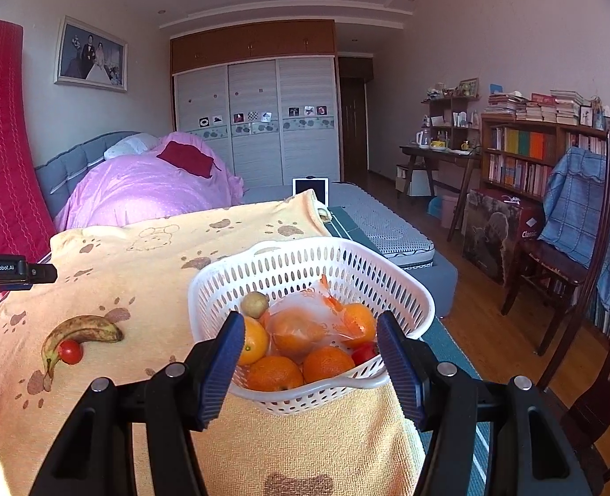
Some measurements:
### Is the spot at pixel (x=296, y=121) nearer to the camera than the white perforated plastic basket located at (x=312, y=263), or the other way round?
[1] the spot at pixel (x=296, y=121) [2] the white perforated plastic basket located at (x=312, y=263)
2

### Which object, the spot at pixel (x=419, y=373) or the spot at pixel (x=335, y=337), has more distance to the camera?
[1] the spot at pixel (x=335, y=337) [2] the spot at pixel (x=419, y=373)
1

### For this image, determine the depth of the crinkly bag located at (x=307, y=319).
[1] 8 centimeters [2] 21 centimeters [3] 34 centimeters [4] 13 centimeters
2

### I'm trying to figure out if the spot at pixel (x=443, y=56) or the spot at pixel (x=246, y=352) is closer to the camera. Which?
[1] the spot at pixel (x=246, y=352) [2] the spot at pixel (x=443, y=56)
1

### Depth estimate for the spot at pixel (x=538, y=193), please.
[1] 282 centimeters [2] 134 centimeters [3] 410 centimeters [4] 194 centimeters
2

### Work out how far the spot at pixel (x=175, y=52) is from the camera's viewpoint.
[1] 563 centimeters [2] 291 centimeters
2

